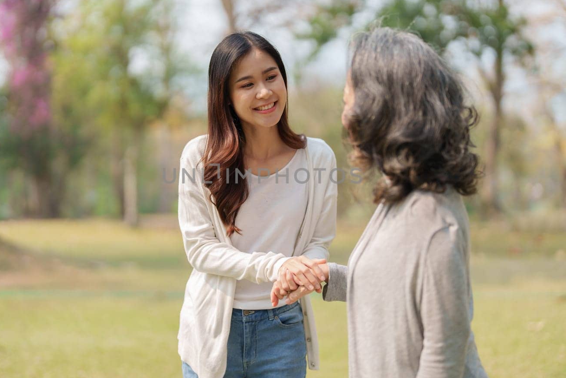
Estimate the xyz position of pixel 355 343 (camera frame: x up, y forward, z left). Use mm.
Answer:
(-308, 1388, -145)

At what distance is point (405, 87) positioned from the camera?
1329mm

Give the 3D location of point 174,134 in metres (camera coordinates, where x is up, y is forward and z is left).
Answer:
(1.76, 21.99, 3.51)

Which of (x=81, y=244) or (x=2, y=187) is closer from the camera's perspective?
(x=81, y=244)

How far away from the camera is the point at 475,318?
16.5 ft

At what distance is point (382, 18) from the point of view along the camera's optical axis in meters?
1.61

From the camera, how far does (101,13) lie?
13.6 meters

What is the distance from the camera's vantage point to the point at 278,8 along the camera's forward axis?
43.9 ft

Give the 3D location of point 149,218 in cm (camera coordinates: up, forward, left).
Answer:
(-75, 1720, 335)

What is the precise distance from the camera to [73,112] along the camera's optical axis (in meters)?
18.5

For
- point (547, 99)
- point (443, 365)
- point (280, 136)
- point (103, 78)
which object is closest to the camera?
point (443, 365)

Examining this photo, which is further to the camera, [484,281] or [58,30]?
[58,30]

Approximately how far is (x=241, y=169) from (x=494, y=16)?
1025cm

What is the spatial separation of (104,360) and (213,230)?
2.54 meters

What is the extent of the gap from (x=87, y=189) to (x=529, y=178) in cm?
1712

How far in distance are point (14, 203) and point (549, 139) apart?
1684 cm

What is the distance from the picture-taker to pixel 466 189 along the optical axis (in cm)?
135

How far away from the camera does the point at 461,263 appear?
1.26 meters

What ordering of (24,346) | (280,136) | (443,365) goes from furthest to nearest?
1. (24,346)
2. (280,136)
3. (443,365)

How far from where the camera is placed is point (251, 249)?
1864 mm

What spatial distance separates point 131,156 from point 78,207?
1022 centimetres

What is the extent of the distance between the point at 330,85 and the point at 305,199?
1333cm
